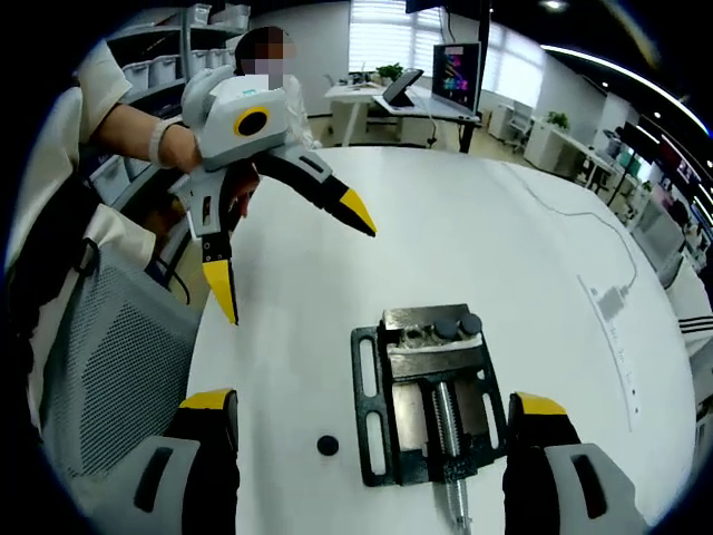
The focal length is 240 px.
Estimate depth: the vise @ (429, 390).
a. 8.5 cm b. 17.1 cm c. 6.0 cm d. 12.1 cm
b
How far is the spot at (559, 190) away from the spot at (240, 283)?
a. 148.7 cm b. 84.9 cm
b
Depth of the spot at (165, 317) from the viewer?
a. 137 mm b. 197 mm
b
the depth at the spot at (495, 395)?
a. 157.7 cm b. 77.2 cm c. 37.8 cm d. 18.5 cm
d
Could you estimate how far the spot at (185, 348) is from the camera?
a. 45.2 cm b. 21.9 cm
b
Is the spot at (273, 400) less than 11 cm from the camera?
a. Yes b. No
b
